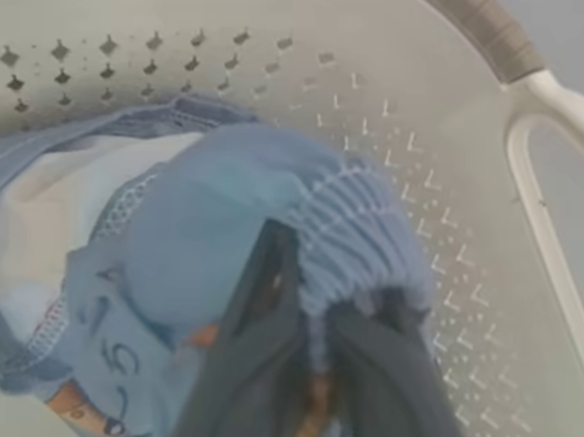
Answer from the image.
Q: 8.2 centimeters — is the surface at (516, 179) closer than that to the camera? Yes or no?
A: no
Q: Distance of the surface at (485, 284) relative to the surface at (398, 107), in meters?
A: 0.061 meters
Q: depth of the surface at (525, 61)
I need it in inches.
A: 6.9 inches
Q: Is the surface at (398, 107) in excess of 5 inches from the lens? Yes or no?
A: yes
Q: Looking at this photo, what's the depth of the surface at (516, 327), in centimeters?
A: 20.7 centimeters
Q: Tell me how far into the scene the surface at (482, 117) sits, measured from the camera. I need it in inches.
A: 7.5 inches
